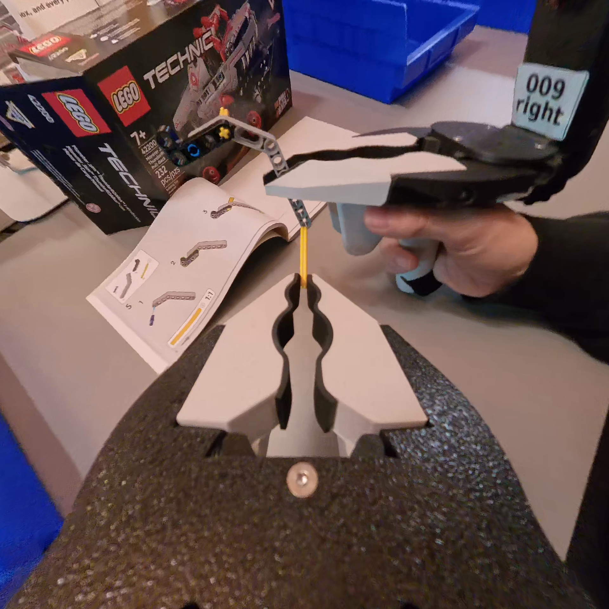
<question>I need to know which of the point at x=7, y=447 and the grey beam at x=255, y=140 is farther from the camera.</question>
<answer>The point at x=7, y=447.</answer>
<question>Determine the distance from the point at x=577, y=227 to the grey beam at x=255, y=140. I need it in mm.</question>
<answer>About 207 mm.</answer>
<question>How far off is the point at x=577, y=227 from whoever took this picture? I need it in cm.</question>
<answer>About 16.5 cm.</answer>
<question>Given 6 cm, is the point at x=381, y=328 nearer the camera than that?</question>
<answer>No.</answer>
